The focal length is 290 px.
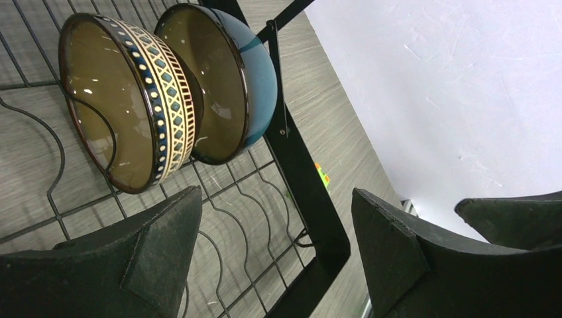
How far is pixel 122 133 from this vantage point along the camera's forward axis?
21.2 cm

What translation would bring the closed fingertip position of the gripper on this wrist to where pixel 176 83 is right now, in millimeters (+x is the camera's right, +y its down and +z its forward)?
(-56, -62, 12)

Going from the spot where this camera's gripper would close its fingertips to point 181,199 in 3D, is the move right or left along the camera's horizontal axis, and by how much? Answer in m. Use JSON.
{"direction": "left", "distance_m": 0.039}

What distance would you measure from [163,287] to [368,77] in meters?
0.55

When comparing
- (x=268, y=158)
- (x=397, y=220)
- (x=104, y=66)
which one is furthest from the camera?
(x=268, y=158)

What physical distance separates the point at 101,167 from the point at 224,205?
12.1cm

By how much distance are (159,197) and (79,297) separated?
200 millimetres

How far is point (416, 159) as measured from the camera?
590 millimetres

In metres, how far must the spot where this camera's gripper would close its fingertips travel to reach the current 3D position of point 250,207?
0.17

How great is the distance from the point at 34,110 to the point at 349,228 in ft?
1.31

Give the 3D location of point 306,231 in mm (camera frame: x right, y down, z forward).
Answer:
(31, 85, 344)

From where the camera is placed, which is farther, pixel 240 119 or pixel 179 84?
pixel 240 119

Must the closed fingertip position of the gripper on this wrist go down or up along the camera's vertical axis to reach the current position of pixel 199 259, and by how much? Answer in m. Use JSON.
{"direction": "down", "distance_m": 0.072}

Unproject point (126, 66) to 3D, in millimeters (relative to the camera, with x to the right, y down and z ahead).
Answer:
(-103, -63, 190)

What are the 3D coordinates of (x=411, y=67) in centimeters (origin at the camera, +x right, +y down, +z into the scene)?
(24.1, -17.2, 52.3)

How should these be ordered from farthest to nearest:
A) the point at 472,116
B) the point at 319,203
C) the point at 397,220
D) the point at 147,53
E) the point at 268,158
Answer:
1. the point at 472,116
2. the point at 268,158
3. the point at 319,203
4. the point at 147,53
5. the point at 397,220

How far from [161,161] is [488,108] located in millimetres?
549

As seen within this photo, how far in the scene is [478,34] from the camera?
45.7 centimetres

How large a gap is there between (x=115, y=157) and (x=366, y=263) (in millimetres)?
187

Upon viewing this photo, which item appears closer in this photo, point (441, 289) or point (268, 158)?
point (441, 289)

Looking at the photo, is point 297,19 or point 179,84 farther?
point 297,19

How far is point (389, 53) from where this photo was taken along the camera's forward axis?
0.53m

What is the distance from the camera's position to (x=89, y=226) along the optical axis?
20.9cm

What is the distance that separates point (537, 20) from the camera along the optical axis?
41.6 cm

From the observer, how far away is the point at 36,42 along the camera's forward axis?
21.7cm

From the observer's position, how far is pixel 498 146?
0.51 m

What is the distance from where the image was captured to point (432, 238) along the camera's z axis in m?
0.08
